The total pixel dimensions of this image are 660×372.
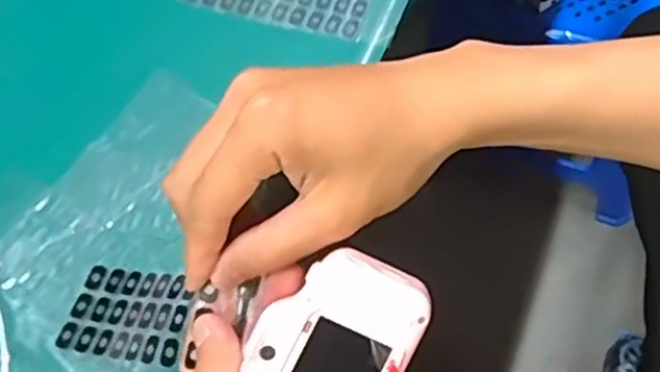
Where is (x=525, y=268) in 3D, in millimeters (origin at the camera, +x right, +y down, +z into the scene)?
(306, 130, 1081)

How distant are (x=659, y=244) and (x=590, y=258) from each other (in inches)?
21.38

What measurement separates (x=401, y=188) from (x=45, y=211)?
19.0cm

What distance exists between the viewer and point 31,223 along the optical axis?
1.305 ft

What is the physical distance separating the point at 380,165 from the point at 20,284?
190 mm

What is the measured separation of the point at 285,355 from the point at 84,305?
0.120m

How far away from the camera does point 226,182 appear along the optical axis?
291mm

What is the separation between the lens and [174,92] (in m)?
0.405

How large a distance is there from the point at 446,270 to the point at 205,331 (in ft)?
2.650

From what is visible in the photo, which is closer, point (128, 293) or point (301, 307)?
point (301, 307)

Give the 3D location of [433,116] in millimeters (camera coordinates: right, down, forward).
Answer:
(45, -30, 299)

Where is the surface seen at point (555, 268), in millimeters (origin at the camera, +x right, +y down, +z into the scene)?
(353, 131, 1073)

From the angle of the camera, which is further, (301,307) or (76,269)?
(76,269)

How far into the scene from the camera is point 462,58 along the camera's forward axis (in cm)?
31.4

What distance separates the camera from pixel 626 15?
0.707m

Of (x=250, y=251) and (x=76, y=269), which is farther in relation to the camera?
(x=76, y=269)

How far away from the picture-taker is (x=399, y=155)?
299mm

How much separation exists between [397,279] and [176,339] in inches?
3.86

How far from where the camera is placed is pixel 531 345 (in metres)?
1.069

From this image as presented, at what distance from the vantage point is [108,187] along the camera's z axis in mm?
396

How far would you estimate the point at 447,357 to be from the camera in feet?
3.512
